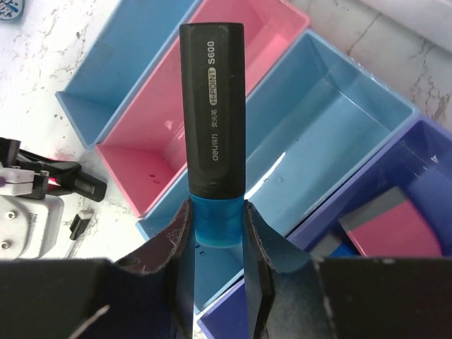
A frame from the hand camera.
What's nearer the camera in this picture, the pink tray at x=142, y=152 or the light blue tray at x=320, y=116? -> the light blue tray
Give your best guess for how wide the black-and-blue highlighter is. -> 0.025 m
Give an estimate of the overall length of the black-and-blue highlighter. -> 0.097 m
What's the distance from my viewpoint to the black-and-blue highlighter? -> 0.098 m
